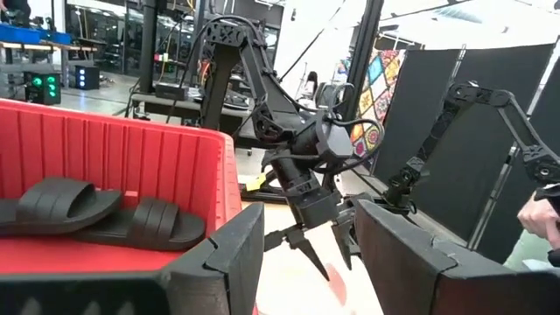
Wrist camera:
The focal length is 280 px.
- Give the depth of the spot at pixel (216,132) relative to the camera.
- 0.515 m
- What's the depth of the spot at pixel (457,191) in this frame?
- 2.628 m
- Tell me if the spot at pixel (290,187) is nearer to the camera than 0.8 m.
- yes
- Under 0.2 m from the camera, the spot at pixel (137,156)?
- no
